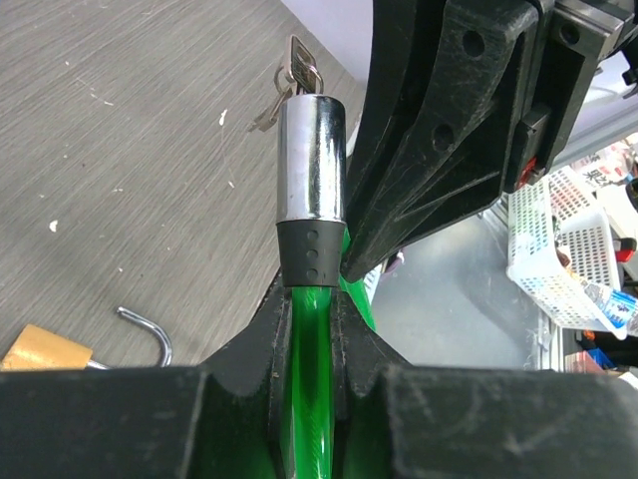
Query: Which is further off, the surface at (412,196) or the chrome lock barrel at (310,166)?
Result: The surface at (412,196)
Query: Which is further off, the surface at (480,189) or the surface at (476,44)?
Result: The surface at (480,189)
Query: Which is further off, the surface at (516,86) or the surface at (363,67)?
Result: The surface at (363,67)
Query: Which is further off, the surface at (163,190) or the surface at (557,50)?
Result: The surface at (163,190)
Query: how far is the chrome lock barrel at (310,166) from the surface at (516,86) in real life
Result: Roughly 67 millimetres
